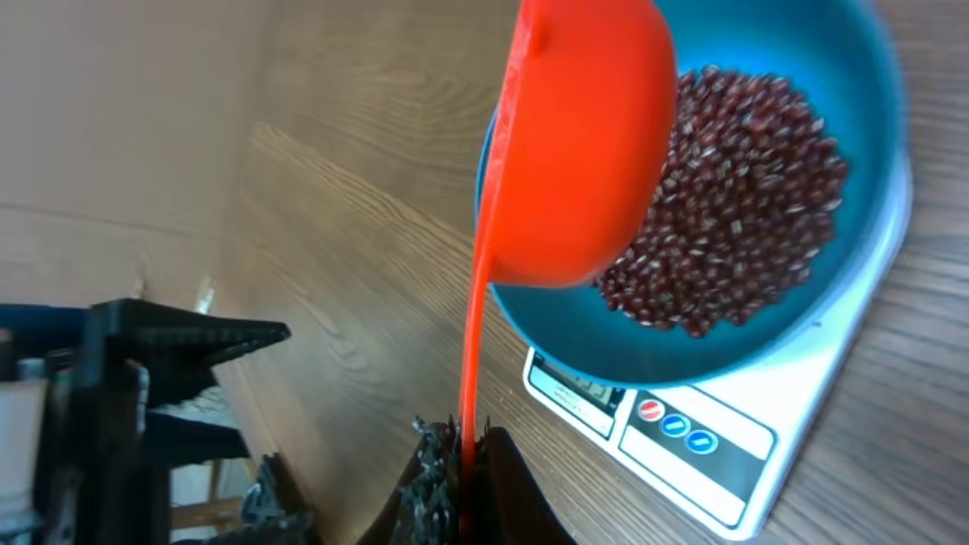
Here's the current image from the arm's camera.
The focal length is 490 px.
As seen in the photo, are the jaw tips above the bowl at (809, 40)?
No

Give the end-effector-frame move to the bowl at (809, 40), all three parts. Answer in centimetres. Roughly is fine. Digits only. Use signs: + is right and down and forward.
(12, -7, 13)

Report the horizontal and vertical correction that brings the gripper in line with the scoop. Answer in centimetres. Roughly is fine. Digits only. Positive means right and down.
(2, -6)

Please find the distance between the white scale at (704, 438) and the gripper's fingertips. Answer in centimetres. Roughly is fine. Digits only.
19

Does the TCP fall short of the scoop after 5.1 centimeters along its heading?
No

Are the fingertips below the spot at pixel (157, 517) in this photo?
No

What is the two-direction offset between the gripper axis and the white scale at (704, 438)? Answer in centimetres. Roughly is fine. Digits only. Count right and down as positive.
(11, 10)

